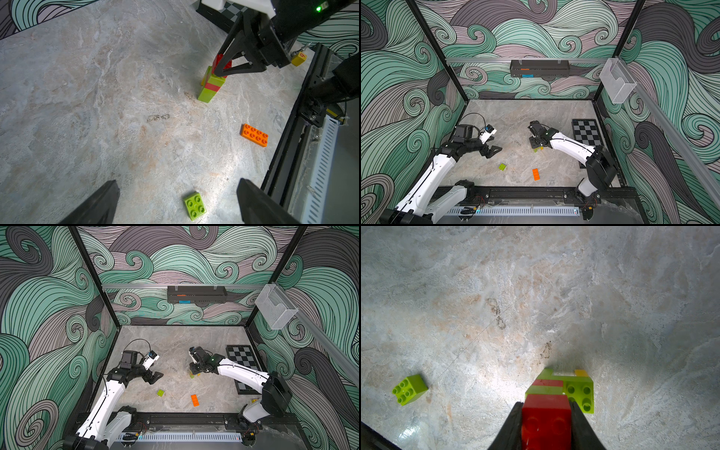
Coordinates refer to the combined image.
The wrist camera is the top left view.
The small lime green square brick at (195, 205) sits 19.3 centimetres from the gripper's fingertips.
